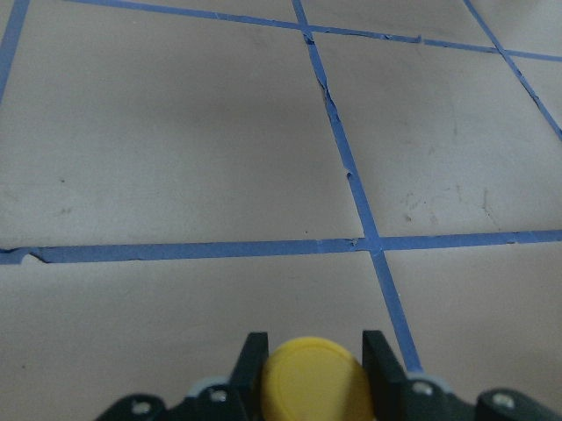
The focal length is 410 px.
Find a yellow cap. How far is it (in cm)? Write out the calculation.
Location: (313, 379)
Edge pixels: (262, 379), (367, 379)
Apparent span = 367 − 262 = 105 px
True span ≈ 3.5 cm
Distance from the camera = focal length × true span ÷ apparent span = 410 × 3.5 ÷ 105 = 13.7 cm
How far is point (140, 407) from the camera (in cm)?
10.4
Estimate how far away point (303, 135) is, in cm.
31.3
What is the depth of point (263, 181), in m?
0.280
